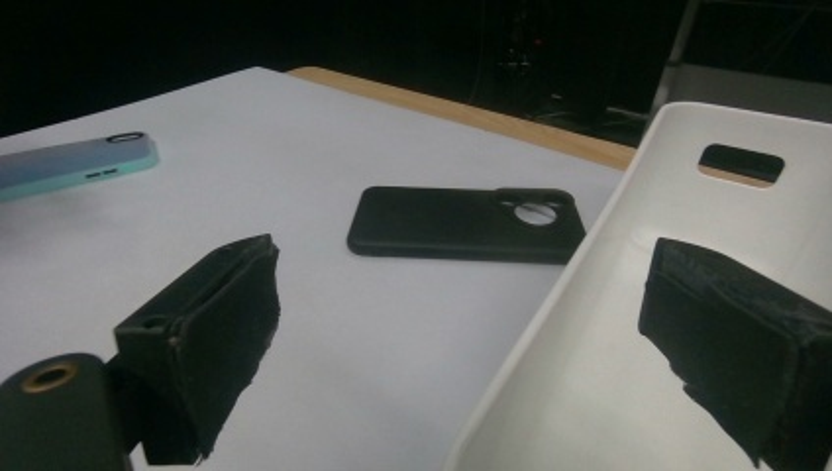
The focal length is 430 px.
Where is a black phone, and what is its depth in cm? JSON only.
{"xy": [462, 224], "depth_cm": 29.9}
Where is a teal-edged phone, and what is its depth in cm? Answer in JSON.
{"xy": [79, 161], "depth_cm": 38.2}
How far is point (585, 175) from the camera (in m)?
0.371
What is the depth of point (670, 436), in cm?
18.6
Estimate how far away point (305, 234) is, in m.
0.309
